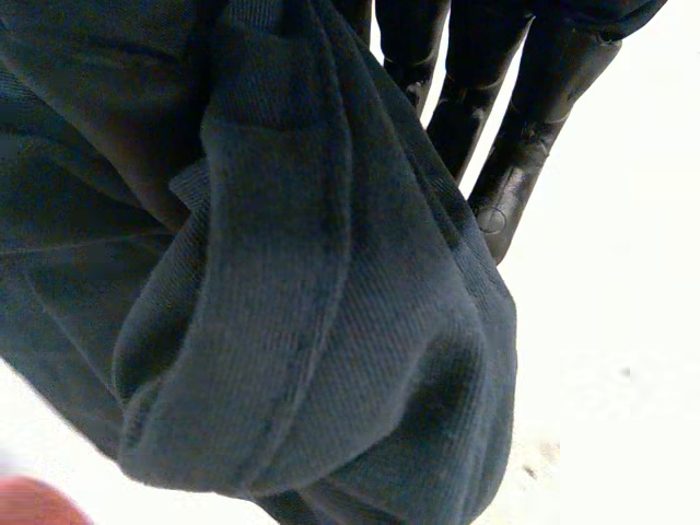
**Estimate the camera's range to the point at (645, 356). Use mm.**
439 millimetres

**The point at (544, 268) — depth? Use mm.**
457 millimetres

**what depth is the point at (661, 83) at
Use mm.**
455 millimetres

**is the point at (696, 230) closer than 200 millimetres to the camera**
No

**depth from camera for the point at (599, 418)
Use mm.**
440 millimetres

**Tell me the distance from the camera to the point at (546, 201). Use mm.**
461 millimetres

